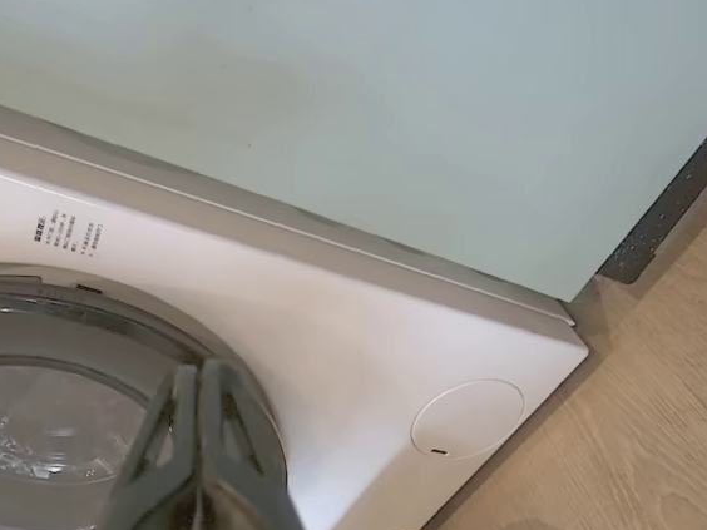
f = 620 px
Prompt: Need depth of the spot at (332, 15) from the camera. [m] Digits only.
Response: 0.400

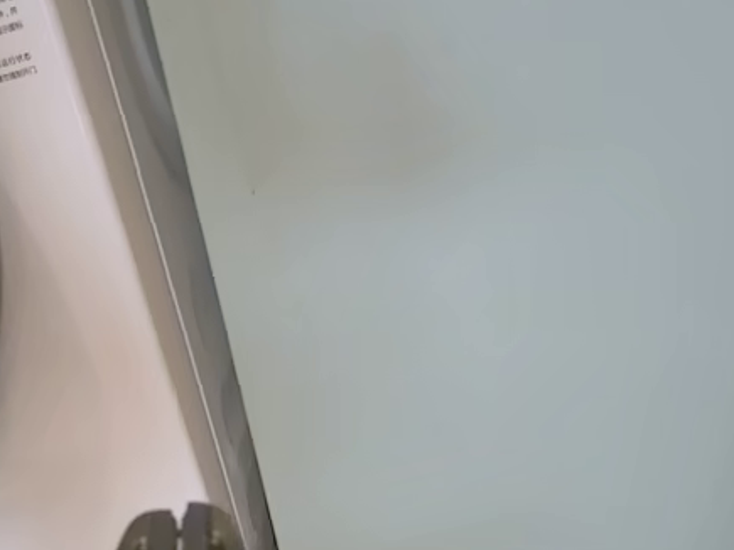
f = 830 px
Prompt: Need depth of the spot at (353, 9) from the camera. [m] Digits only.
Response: 0.405

